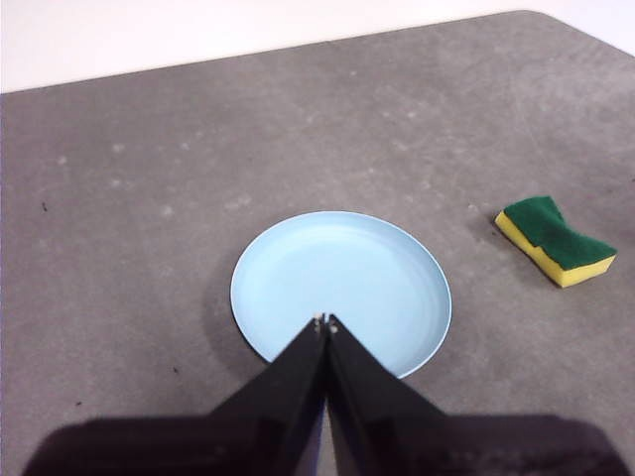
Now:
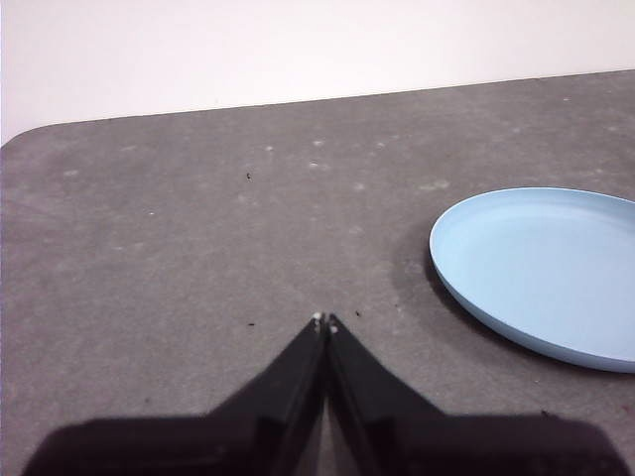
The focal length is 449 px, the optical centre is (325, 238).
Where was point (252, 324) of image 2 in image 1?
[80, 404]
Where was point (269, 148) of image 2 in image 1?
[63, 160]
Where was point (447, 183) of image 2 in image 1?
[250, 198]
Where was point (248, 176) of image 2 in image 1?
[44, 206]
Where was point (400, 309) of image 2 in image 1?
[211, 357]
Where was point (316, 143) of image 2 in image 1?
[115, 148]
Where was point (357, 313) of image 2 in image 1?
[175, 370]
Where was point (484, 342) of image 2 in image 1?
hidden
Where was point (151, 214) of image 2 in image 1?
out of view
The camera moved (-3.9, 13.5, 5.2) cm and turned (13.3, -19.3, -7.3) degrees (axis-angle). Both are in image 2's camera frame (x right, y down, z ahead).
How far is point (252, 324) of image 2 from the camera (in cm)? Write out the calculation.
Same point in image 1: (80, 404)
Lens distortion: small
With the camera's turn undone = (80, 404) rotated by (-13.3, 19.3, 7.3) degrees = (212, 481)
Disparity in y = 481 − 324 = 157 px
Pixels from centre = 481 − 238 = 243 px
Depth = (focal length × move down − pixels from centre × move ahead) / disparity = (449 × 13.5 − 243 × 5.2) / 157 = (6061.5 − 1263.6) / 157 = 4797.9 / 157 = 30.6 cm
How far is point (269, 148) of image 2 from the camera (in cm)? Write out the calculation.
Same point in image 1: (63, 160)
Lens distortion: small
With the camera's turn undone = (63, 160) rotated by (-13.3, 19.3, 7.3) degrees = (245, 249)
Disparity in y = 249 − 148 = 101 px
Pixels from centre = 249 − 238 = 11 px
Depth = (focal length × move down − pixels from centre × move ahead) / disparity = (449 × 13.5 − 11 × 5.2) / 101 = (6061.5 − 57.2) / 101 = 6004.3 / 101 = 59.4 cm
